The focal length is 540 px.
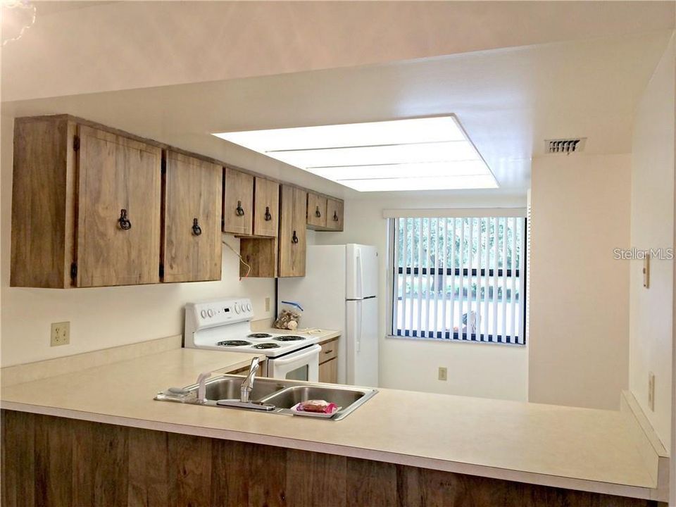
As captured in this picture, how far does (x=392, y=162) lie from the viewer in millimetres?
2816

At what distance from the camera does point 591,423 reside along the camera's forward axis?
76.7 inches

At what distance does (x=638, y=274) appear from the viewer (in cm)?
181

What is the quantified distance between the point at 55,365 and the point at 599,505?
2.29 metres

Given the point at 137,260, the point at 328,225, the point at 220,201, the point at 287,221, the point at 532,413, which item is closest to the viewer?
the point at 532,413

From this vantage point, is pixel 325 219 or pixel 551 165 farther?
pixel 325 219

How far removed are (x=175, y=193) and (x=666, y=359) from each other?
7.69ft

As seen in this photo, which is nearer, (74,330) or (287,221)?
(74,330)

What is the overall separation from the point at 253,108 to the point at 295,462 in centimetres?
126

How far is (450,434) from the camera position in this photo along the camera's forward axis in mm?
1817

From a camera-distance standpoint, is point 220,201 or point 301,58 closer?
point 301,58

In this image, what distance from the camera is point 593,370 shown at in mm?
2621

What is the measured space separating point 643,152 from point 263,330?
128 inches

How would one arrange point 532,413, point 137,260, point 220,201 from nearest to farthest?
point 532,413
point 137,260
point 220,201

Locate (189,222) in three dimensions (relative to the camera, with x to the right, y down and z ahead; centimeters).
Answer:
(-83, -17, 299)

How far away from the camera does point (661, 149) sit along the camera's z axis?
1477 millimetres

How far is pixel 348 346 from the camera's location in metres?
4.46

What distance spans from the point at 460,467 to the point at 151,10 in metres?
1.77

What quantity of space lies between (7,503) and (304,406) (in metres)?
1.31

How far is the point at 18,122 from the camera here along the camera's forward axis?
2.27m

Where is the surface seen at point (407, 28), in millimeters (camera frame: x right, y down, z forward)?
(194, -630, 1503)

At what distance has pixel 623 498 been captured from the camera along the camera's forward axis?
152 centimetres

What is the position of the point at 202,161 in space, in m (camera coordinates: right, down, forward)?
(-0.78, -0.53, 3.09)
